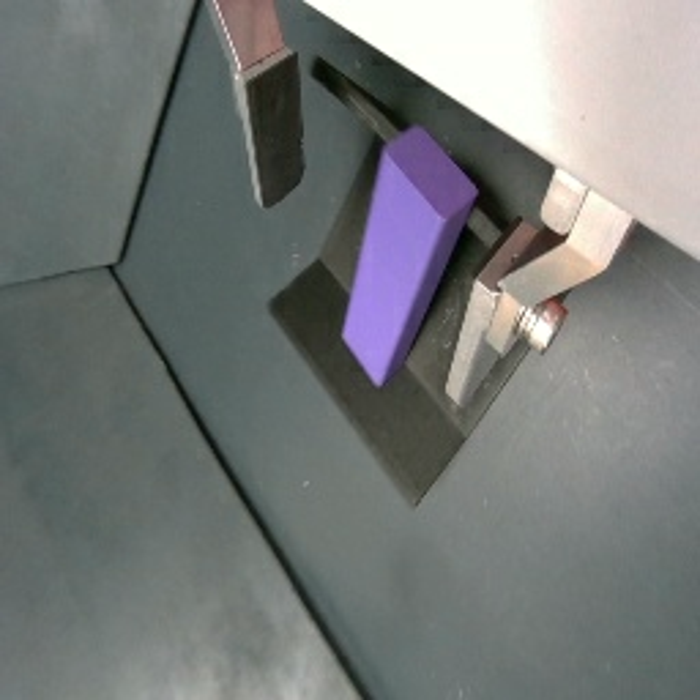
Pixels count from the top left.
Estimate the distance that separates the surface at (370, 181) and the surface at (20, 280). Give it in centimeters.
Approximately 33.9 cm
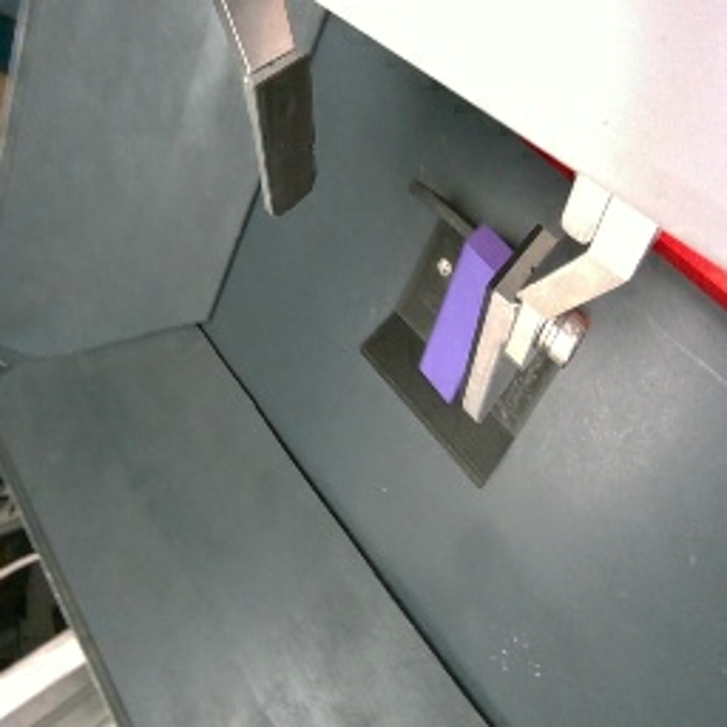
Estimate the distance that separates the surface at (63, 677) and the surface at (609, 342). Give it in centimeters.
Approximately 48.9 cm
